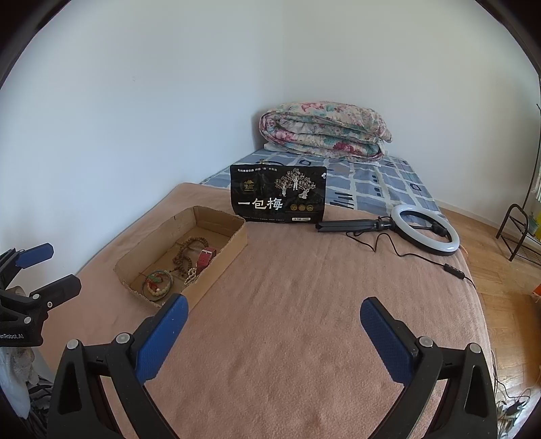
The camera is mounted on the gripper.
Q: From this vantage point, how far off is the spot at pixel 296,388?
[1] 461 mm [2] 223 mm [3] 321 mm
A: [2]
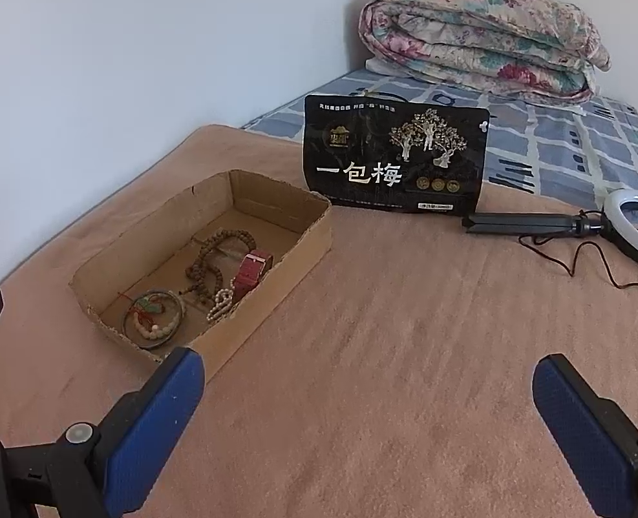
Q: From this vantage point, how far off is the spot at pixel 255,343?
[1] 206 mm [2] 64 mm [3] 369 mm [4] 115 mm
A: [3]
